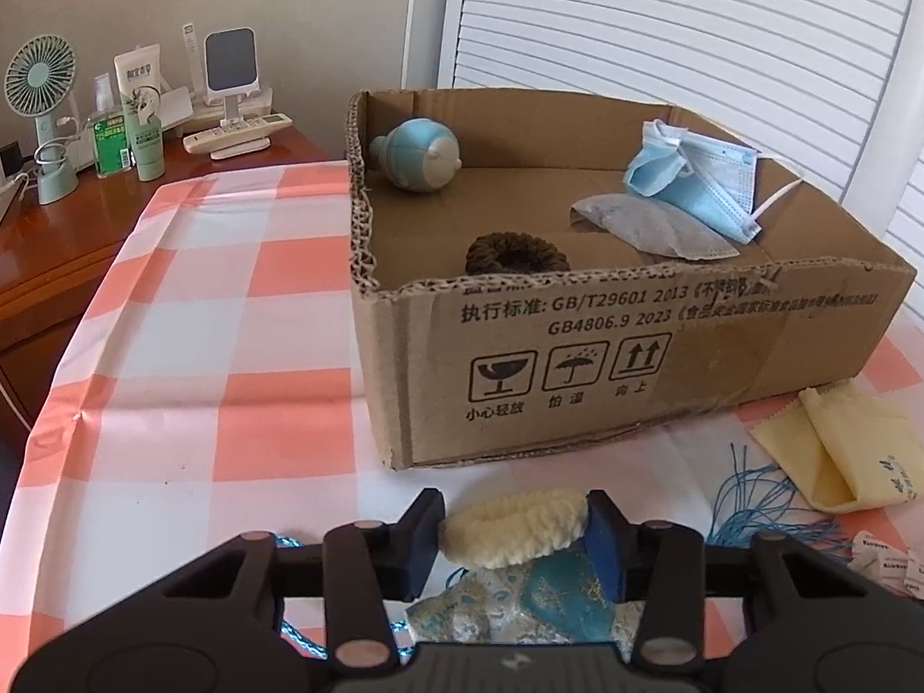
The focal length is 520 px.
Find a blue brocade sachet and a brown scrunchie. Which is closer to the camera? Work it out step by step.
Blue brocade sachet: at (543, 600), depth: about 13.1 cm
Brown scrunchie: at (515, 252), depth: about 23.6 cm
Compare the depths: 13.1 < 23.6
Answer: blue brocade sachet
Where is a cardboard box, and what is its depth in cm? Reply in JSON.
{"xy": [661, 343], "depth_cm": 16.9}
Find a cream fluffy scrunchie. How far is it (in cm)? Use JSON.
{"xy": [515, 531], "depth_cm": 13.2}
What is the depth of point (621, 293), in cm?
14.6
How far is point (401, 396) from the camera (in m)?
0.149
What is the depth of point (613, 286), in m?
0.144
